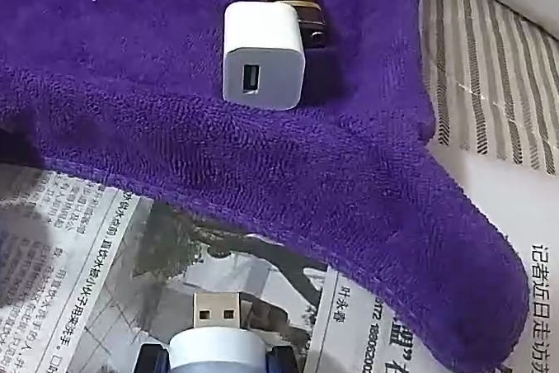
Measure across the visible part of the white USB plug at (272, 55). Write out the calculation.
Actual size ≈ 2.5 cm
Edge pixels: (224, 54), (304, 56)
Size in pixels = √((304 - 224)² + (56 - 54)²) = 80 px
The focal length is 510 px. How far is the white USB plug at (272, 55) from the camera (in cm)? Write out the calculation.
Depth = focal length × actual size / size in pixels = 510 × 2.5 / 80 = 15.9 cm
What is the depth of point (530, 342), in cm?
12.5
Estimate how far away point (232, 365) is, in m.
0.11
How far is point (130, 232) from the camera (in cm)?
15.0
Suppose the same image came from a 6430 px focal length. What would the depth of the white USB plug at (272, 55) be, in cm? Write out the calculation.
Depth = focal length × actual size / size in pixels = 6430 × 2.5 / 80 = 200.9 cm
